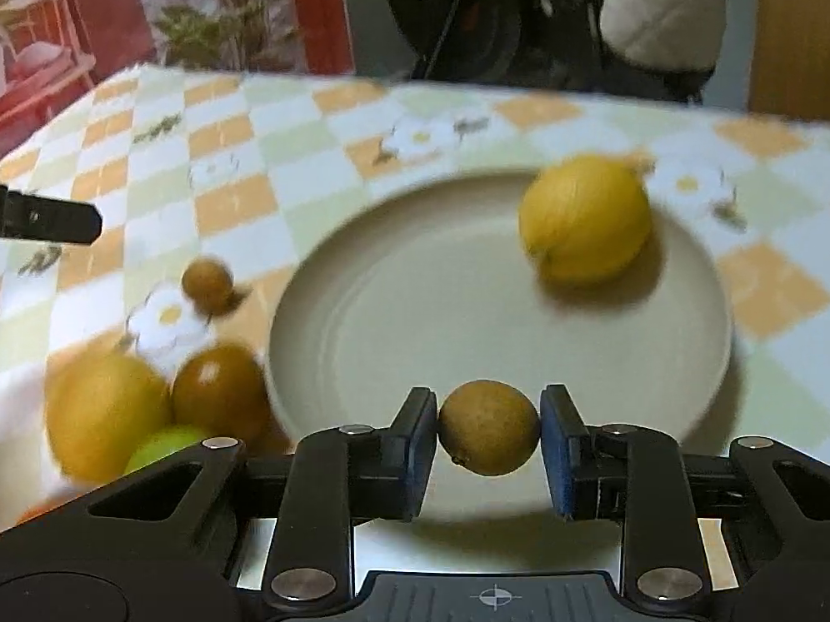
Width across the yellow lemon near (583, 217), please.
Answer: Just about 6 cm.
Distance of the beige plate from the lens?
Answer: It's 30 cm away.
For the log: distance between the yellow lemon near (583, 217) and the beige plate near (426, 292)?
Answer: Best guess: 9 cm.
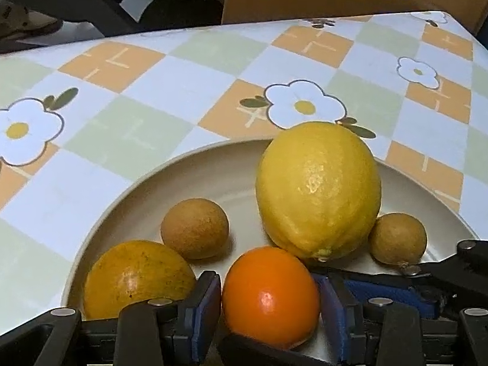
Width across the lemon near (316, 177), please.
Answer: Just about 5 cm.
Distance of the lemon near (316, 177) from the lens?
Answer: It's 18 cm away.
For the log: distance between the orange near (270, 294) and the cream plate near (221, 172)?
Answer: Best guess: 8 cm.
